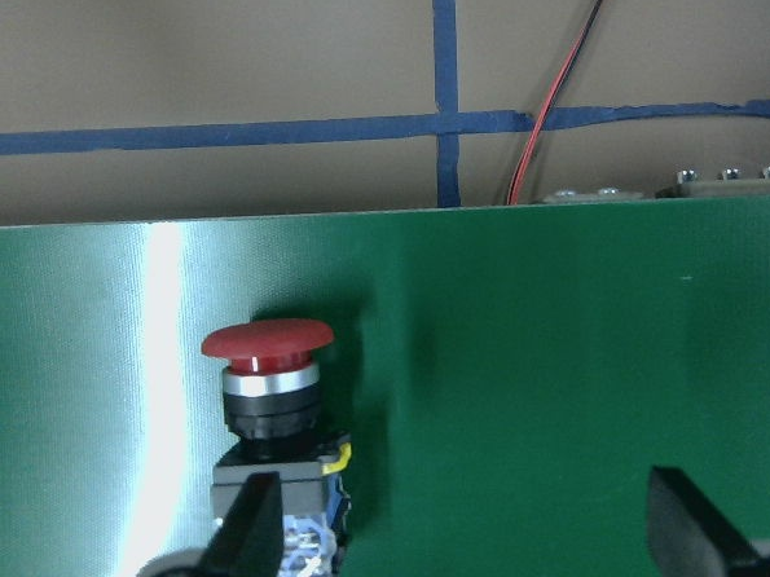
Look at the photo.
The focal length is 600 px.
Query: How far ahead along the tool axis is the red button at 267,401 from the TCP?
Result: ~2.5 centimeters.
